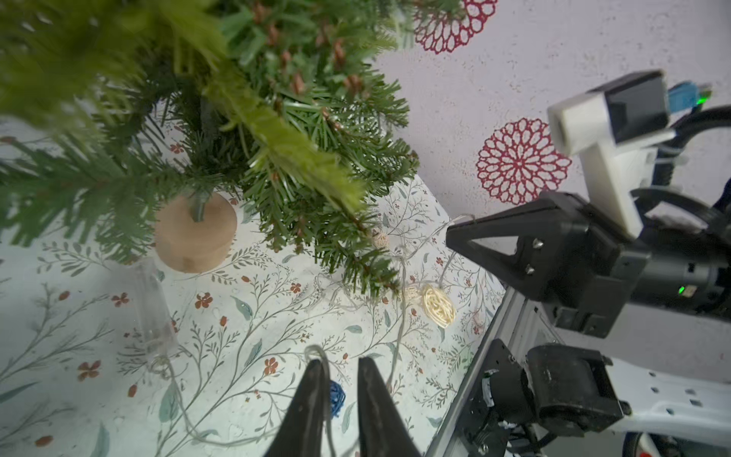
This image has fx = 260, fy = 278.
<question>How much lateral travel brings the tool tip in line with the cream ball at <438, 307>?</question>
<answer>right by 15.4 cm</answer>
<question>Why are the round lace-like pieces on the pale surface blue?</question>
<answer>The round lace-like pieces are not blue; they are red.</answer>
<question>From the camera, how far is the cream ball at <438, 307>?</question>
<answer>about 43.5 cm</answer>
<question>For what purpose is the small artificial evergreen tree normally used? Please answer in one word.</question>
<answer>Decoration</answer>
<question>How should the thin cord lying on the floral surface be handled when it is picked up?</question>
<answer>It should be gripped gently and lifted slowly so that it does not snag or tangle.</answer>
